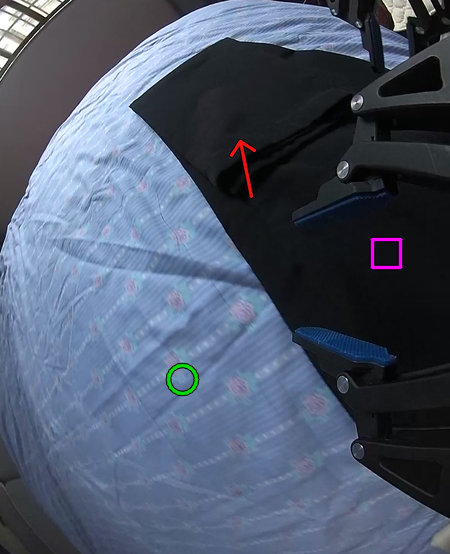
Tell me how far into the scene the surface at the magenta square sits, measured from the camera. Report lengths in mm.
150 mm from the camera.
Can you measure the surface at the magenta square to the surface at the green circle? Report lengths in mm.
About 216 mm apart.
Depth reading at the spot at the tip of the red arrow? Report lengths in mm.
About 216 mm.
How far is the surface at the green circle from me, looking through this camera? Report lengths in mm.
Approximately 219 mm.
